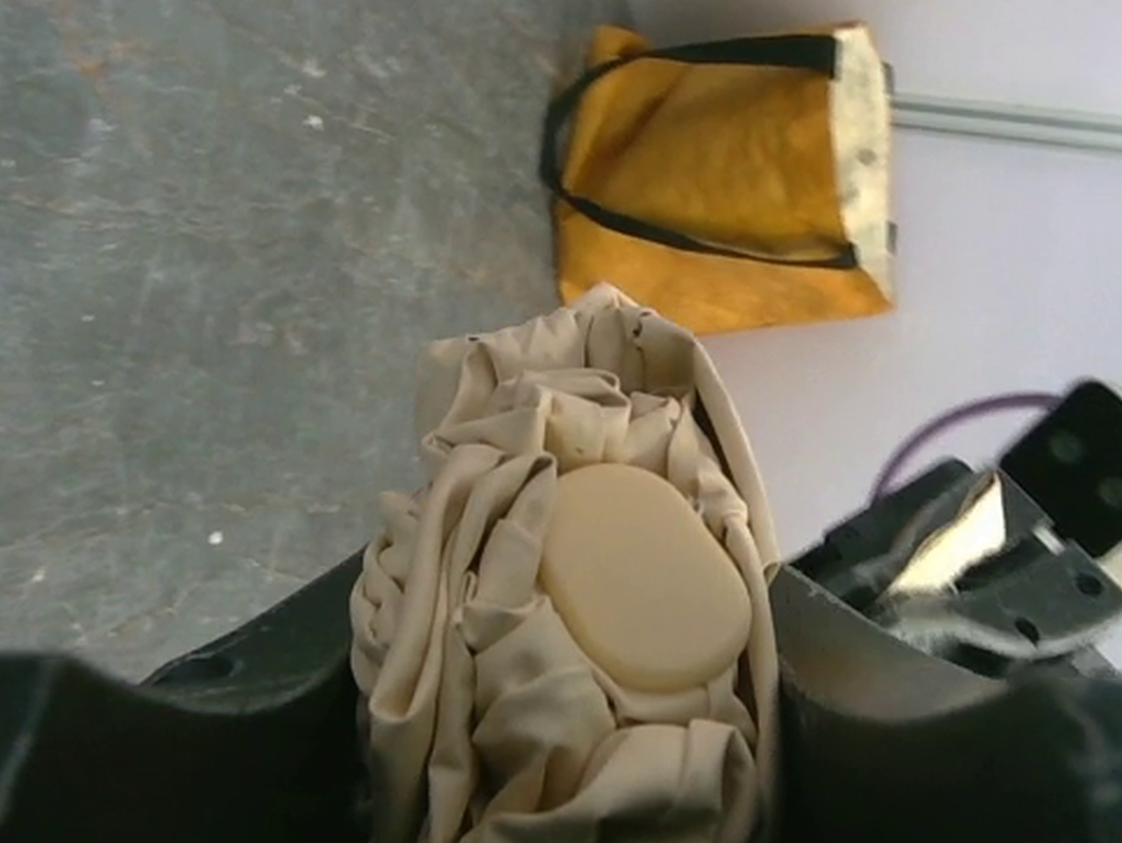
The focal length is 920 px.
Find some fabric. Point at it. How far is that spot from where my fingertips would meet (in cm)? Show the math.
Where the fingertips would meet: at (564, 503), depth ≈ 14.9 cm
Fabric: at (550, 799), depth ≈ 7.5 cm
Ahead = object depth - fingertip depth = 7.5 - 14.9 = -7.4 cm
Right of the fingertips ≈ 0.0 cm
Down from the fingertips ≈ 1.5 cm
Total distance = √(ahead² + right² + down²) = √((-7.4)² + 0.0² + 1.5²) = 7.6 cm
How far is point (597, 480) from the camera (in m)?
0.094
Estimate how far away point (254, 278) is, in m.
0.416
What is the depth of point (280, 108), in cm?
41.1
